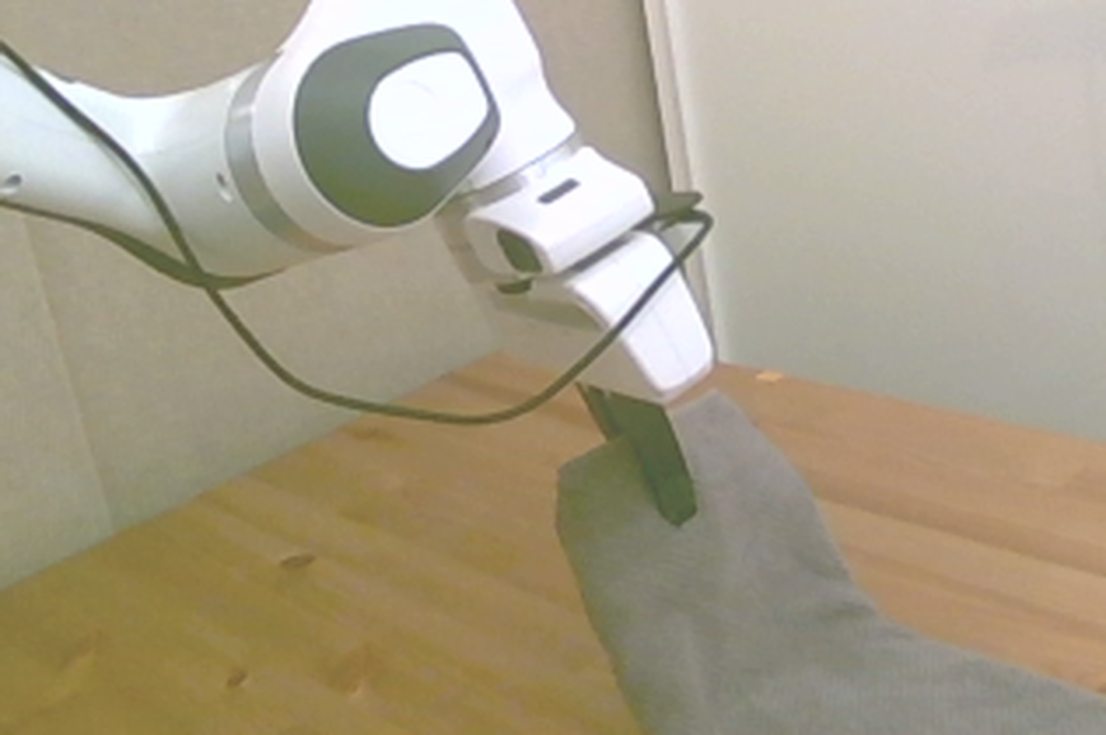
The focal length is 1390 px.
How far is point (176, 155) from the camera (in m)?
0.631
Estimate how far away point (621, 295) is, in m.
0.648
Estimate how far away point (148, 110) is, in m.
0.649
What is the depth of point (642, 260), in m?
0.657
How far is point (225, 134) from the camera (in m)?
0.607
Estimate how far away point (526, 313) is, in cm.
75.3
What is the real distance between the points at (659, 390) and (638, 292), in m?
0.048
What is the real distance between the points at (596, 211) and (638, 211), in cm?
2.1
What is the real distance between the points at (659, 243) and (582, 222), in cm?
4.0
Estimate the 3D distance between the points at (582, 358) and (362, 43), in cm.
20.6
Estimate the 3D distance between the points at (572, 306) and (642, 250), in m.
0.061
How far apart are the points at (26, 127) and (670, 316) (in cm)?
29.1
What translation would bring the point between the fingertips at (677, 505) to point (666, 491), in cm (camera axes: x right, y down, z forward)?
-0.5, -1.1, -1.5
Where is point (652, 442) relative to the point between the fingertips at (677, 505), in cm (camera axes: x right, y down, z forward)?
-1.2, -4.0, -2.6
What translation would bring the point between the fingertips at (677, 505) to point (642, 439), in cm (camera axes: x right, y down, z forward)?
-1.7, -4.3, -3.0
